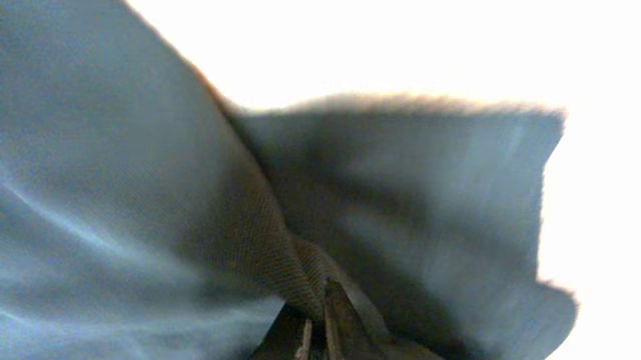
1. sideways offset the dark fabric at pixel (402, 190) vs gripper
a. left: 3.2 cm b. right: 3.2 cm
b
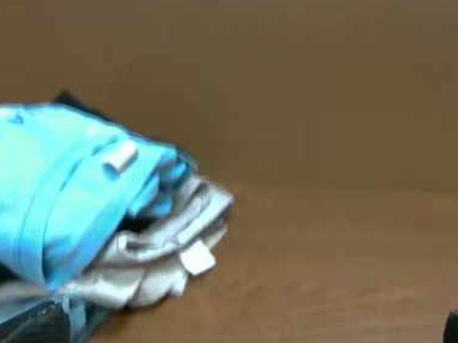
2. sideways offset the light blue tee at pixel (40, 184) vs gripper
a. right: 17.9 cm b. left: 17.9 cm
b
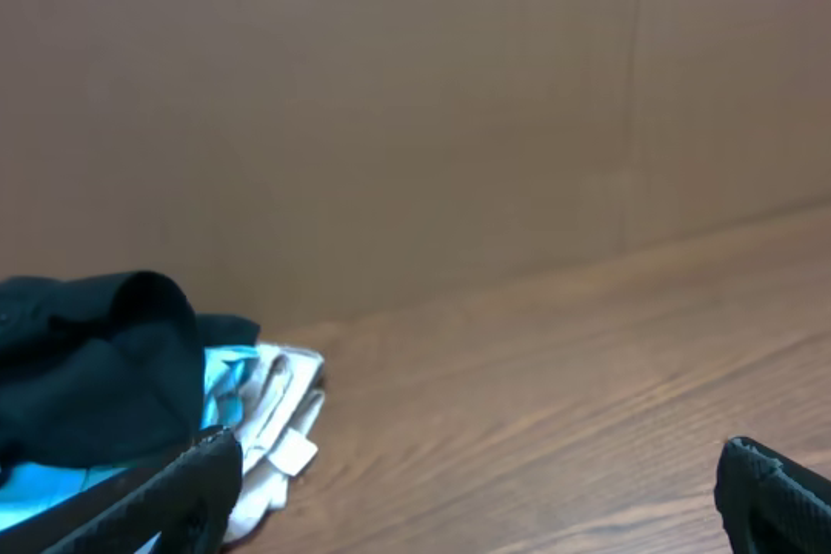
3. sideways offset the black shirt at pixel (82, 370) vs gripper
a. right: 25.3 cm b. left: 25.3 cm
b
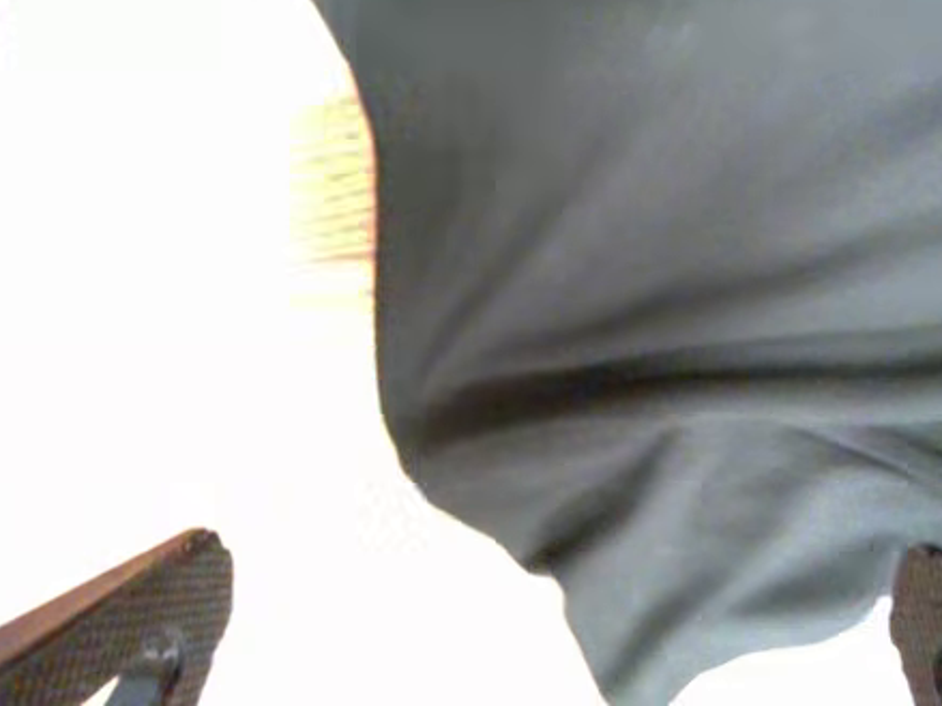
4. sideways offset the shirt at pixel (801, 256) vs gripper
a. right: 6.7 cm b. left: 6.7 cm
a
